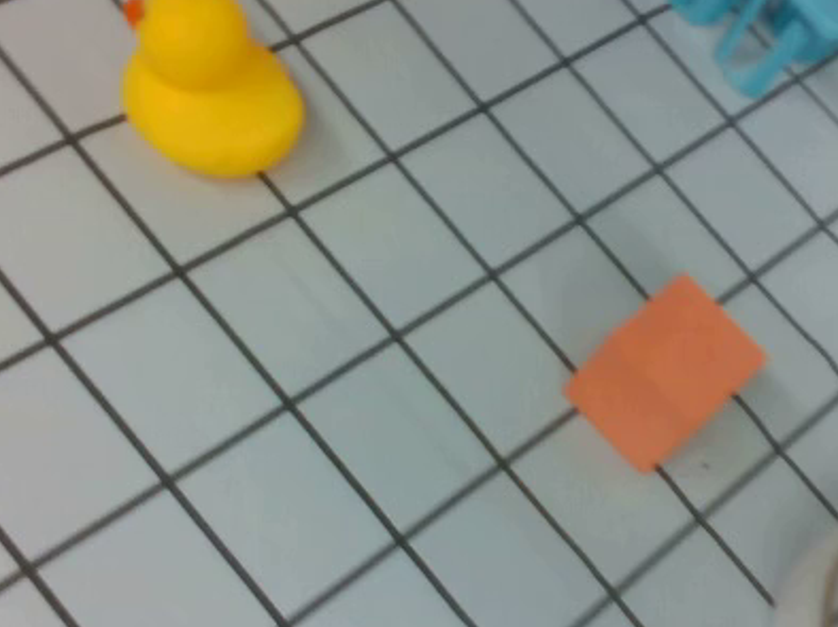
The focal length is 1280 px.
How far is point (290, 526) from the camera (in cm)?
33.4
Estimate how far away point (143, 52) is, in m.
0.34
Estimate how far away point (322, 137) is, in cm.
38.7
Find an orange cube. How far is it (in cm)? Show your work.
Location: (658, 379)
Edge pixels: (602, 434), (724, 312)
Size in pixels = sqrt((724 - 602)^2 + (434 - 312)^2) = 173 px
True size ≈ 4.9 cm
Distance = focal length * true size / size in pixels = 1280 * 4.9 / 173 = 36.3 cm
